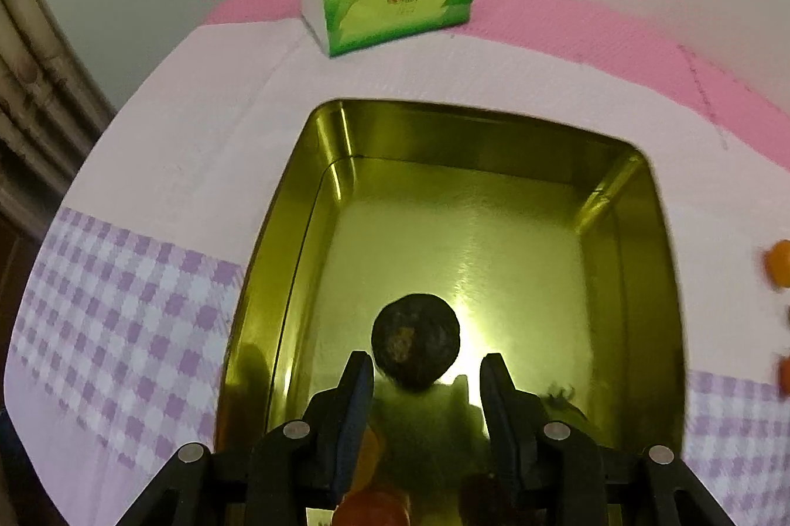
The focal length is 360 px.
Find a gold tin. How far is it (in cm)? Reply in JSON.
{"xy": [282, 246], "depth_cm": 14.9}
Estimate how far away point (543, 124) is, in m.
0.162
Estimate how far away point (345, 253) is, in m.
0.180
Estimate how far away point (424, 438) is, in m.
0.148
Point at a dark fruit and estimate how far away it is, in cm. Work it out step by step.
Location: (415, 341)
Endpoints: (382, 372), (449, 305)
Apparent span = sqrt((449 - 382)^2 + (372 - 305)^2) = 95 px
Actual span ≈ 3.9 cm
Depth = focal length * actual span / apparent span = 360 * 3.9 / 95 = 14.8 cm
